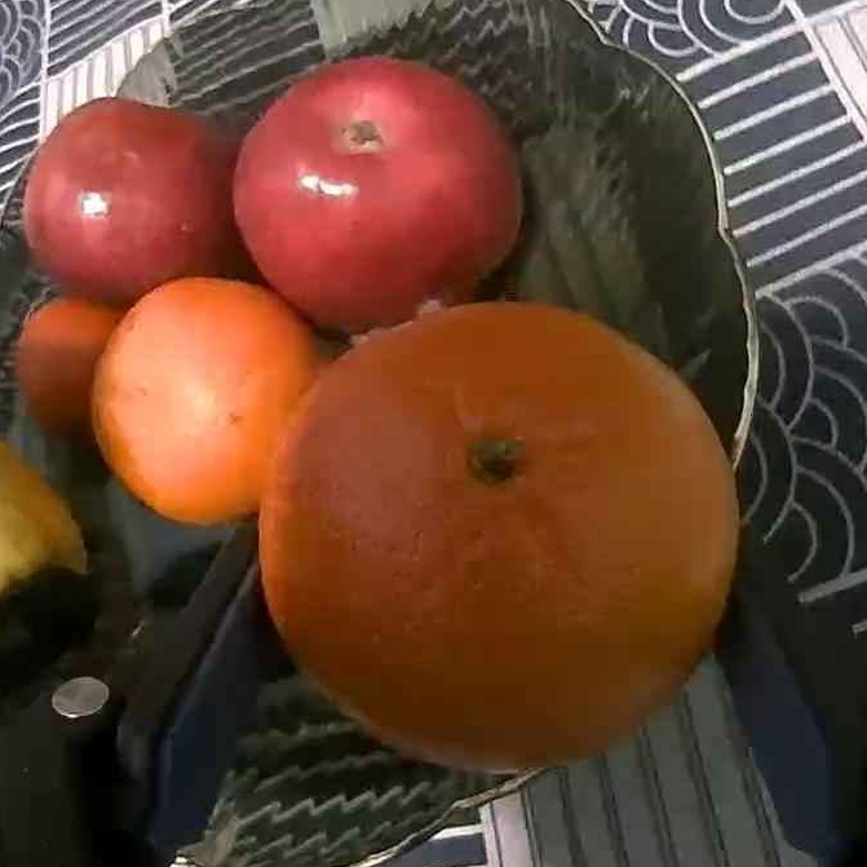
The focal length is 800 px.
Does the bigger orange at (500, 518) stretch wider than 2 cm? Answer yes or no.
yes
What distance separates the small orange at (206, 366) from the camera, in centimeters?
17 cm
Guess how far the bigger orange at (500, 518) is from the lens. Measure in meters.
0.08 m
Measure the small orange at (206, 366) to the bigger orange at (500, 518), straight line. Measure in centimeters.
11 cm
